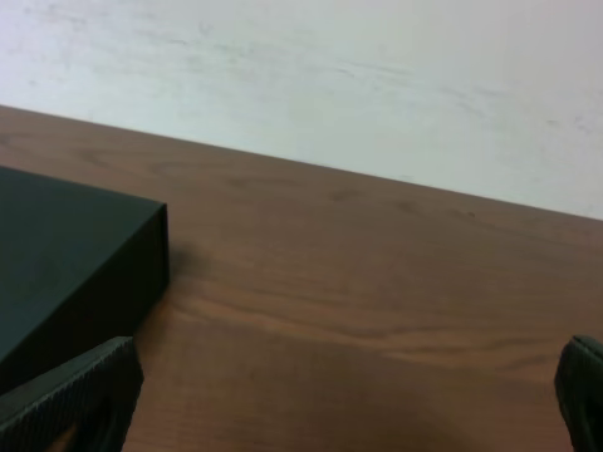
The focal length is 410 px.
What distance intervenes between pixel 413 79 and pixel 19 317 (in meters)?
0.499

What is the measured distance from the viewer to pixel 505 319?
14.69 inches

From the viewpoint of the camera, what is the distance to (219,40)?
1.770 feet

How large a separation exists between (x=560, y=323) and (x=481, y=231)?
0.521ft

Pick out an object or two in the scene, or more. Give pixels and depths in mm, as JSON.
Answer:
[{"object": "container", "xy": [20, 283], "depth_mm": 222}]

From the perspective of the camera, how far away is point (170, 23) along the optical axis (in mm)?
537

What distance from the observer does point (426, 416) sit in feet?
0.908

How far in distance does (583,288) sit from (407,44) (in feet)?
1.191

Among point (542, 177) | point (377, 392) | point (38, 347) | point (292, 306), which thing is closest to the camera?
point (38, 347)

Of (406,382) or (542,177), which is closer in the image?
(406,382)

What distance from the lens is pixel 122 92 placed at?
1.942 ft

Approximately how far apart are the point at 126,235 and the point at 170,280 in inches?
3.61

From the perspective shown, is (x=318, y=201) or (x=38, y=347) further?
(x=318, y=201)

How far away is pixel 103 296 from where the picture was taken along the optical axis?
252 mm

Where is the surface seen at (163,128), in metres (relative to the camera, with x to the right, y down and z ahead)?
(-0.201, -0.143, 0.612)

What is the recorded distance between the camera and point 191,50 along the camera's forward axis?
0.551 meters

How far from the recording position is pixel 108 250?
0.831 ft

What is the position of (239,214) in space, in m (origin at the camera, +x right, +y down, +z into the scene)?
(-0.069, -0.013, 0.464)
